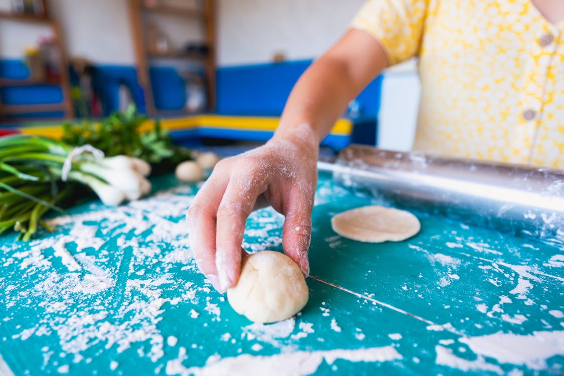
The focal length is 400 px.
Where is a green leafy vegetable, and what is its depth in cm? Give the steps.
Location: (127, 139)
Edges: (63, 125), (189, 151)
Size in pixels = √((189 - 63)² + (151 - 125)²) = 129 px
Real size ≈ 24.0 cm
Depth = focal length · real size / size in pixels = 400 · 24.0 / 129 = 74.4 cm
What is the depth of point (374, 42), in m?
0.611
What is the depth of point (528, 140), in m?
0.557
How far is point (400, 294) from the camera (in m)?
0.352
